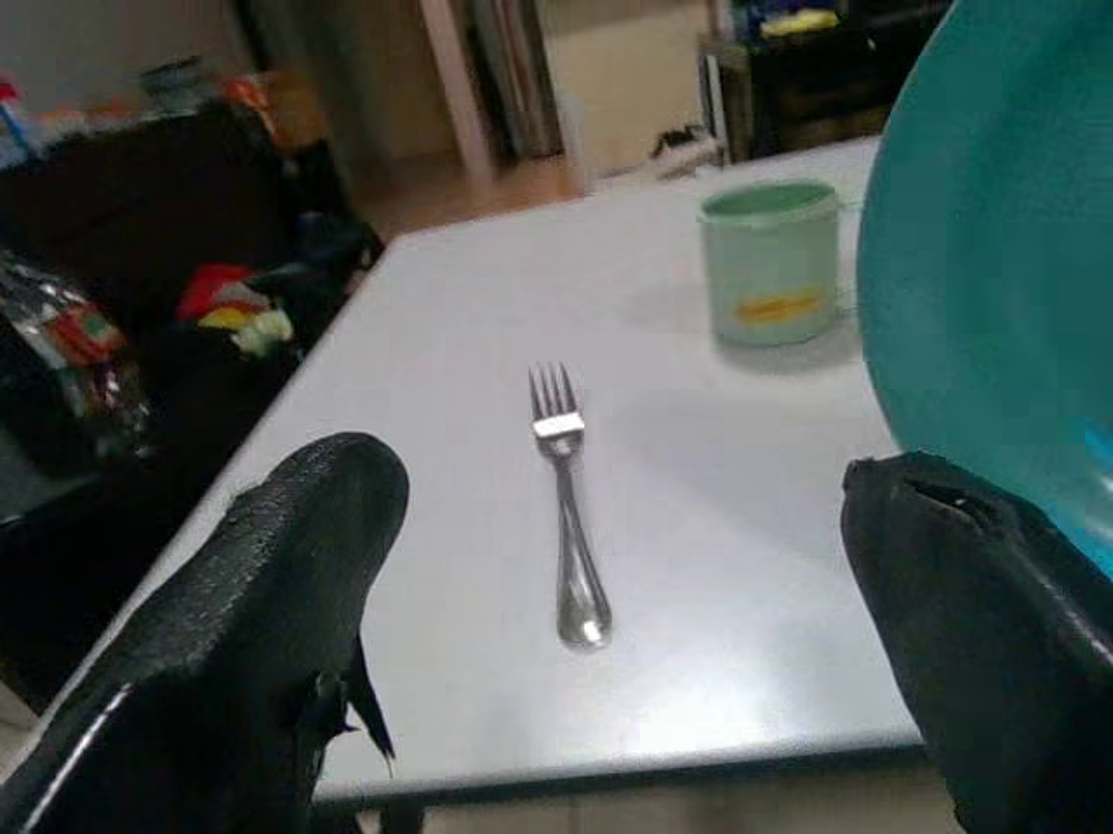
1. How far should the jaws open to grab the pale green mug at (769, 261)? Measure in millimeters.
Probably around 75 mm.
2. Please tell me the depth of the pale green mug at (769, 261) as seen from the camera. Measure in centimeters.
Somewhere near 39.3 cm.
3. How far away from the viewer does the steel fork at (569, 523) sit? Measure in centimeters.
Close to 32.5 cm.
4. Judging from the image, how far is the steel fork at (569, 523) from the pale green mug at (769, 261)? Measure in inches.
About 7.4 in, straight-line.
